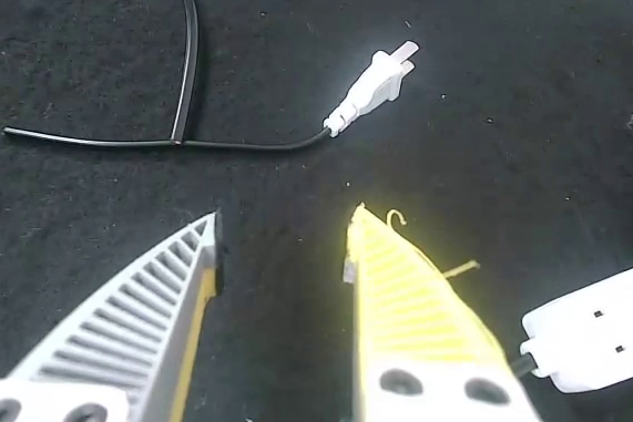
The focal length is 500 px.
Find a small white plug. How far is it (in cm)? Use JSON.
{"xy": [377, 86], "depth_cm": 21.2}
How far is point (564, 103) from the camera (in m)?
0.242
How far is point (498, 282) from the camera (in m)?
0.191
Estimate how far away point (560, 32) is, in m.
0.267
